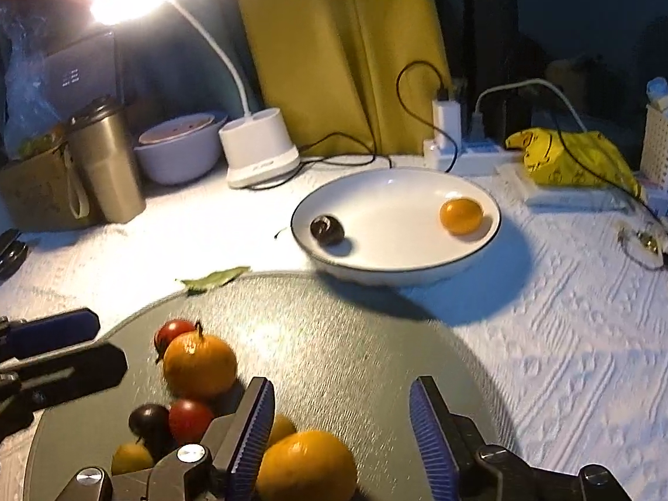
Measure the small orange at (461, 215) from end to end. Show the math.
Real size ≈ 3.2 cm
Edge pixels: (461, 197), (461, 235)
Size in the image = 235 - 197 = 38 px
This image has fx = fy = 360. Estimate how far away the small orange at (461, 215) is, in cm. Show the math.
Depth = focal length × real size / size in the image = 360 × 3.2 / 38 = 30.3 cm
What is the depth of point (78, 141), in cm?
32.7
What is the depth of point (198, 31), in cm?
32.4
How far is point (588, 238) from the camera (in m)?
0.28
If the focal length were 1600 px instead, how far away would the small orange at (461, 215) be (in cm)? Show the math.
Depth = focal length × real size / size in the image = 1600 × 3.2 / 38 = 134.7 cm
